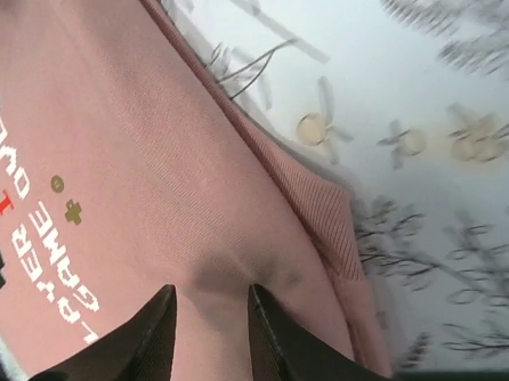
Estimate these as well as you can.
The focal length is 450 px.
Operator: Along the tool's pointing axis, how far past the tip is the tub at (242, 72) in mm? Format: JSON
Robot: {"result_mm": null}
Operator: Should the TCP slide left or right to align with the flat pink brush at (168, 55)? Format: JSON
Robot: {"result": null}
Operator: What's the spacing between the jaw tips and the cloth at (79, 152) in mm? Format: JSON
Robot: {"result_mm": 81}
